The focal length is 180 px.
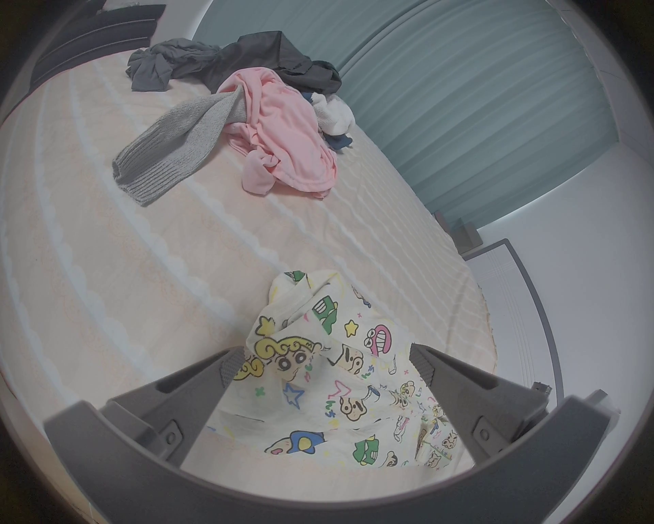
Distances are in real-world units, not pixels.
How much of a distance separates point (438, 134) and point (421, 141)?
135 mm

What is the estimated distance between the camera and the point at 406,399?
0.212m

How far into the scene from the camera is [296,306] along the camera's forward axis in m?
0.160

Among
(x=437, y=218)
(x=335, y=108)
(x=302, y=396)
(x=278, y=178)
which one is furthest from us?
(x=437, y=218)

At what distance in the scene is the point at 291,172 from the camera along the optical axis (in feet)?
0.756

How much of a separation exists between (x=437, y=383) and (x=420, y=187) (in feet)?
5.234

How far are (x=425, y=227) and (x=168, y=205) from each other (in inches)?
38.05

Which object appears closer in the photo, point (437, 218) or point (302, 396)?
point (302, 396)

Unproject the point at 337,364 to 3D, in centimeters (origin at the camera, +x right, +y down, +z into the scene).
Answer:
(1.2, 10.9, 17.2)

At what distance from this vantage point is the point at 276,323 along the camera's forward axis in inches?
5.65

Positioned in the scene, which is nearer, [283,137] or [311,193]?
[283,137]

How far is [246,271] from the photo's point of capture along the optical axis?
175 millimetres

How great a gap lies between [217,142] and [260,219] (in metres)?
0.146

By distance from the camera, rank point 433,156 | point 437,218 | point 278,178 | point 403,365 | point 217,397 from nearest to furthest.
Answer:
point 217,397
point 278,178
point 403,365
point 433,156
point 437,218

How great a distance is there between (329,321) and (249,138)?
0.278 m

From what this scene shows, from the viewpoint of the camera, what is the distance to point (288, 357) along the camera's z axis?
4.69 inches

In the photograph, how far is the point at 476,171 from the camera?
1.030 metres

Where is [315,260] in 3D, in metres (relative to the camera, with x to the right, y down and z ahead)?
(-0.015, -0.003, 0.244)

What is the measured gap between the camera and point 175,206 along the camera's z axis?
0.477 feet

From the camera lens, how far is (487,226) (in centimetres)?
125.2

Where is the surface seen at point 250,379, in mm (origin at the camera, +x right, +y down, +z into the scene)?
(-56, 88, 111)

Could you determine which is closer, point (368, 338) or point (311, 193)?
point (368, 338)

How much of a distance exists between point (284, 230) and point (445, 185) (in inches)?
60.73
